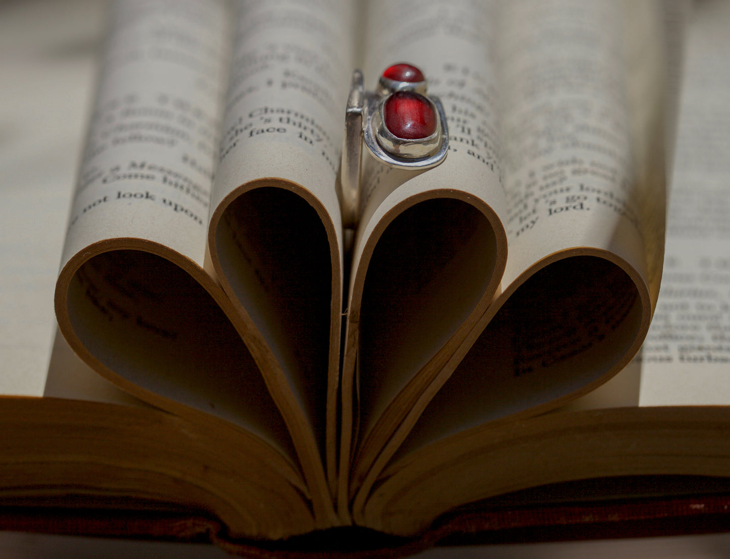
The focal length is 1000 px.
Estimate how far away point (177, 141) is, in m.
0.163
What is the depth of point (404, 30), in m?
0.181
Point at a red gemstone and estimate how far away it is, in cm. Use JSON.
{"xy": [409, 115], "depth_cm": 14.3}
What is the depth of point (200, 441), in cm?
15.8
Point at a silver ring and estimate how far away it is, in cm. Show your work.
Location: (390, 130)
Edge pixels: (343, 224), (422, 73)
Apparent size = √((422 − 343)² + (224 − 73)²) = 170 px
Real size ≈ 2.5 cm
Distance from the camera = focal length × real size ÷ apparent size = 1000 × 2.5 ÷ 170 = 14.7 cm
